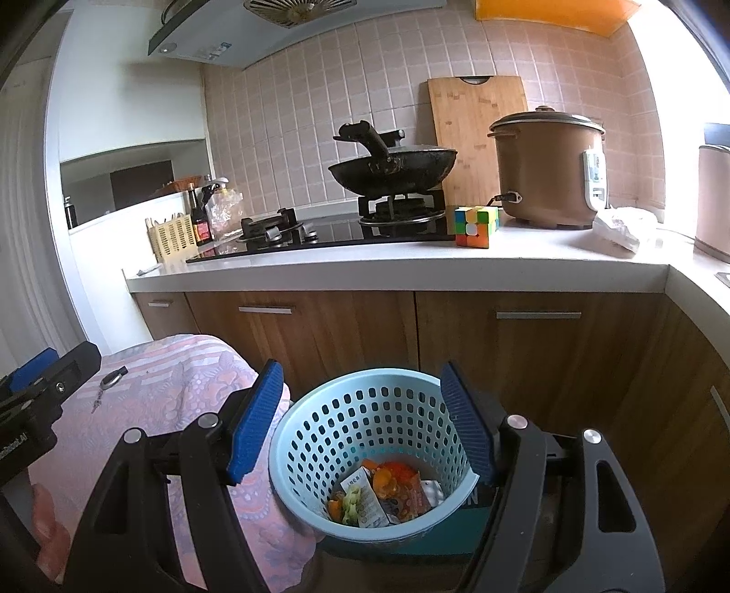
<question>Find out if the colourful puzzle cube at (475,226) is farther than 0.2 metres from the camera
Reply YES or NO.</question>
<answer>YES</answer>
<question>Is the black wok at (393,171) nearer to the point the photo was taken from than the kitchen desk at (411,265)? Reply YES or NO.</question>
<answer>NO</answer>
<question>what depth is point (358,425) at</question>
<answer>17.7 inches</answer>
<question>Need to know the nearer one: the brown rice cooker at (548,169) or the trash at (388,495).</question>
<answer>the trash</answer>
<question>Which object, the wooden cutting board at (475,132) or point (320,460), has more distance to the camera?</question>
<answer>the wooden cutting board at (475,132)</answer>
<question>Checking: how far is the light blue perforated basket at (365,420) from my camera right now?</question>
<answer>17.7 inches</answer>
